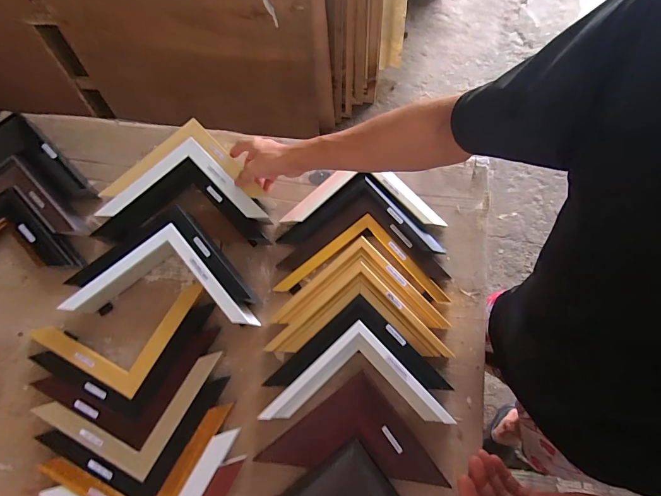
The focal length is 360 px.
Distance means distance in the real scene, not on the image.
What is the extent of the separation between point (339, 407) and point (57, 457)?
0.413 meters

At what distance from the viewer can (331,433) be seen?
521 mm

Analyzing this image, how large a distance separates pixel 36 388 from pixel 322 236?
48.7 centimetres

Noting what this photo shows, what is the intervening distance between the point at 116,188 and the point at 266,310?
33.3 centimetres

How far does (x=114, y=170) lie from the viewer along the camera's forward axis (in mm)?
699

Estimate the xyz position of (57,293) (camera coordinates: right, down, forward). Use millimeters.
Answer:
(-453, 78, 636)

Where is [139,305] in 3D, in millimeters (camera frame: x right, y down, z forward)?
(-309, 96, 610)

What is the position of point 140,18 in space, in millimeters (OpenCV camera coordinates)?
(-566, -689, 1175)

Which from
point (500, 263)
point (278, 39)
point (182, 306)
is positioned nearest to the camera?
point (182, 306)

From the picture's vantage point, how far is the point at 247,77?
1.331 m

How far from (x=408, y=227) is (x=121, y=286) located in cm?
48.7

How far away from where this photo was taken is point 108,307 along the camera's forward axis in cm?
61.8

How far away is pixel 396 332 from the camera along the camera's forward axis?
536 mm

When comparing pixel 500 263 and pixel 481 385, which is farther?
pixel 500 263

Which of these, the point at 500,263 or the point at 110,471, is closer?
the point at 110,471

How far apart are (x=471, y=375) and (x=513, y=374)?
82 millimetres

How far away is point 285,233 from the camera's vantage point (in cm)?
62.0

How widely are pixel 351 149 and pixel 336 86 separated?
45.12 inches

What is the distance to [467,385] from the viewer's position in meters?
0.527

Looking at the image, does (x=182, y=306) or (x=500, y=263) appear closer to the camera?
(x=182, y=306)

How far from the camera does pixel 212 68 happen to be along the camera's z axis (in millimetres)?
1301

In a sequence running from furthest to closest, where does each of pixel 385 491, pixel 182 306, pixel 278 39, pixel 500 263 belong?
pixel 500 263 → pixel 278 39 → pixel 182 306 → pixel 385 491

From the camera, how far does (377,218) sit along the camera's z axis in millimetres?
606
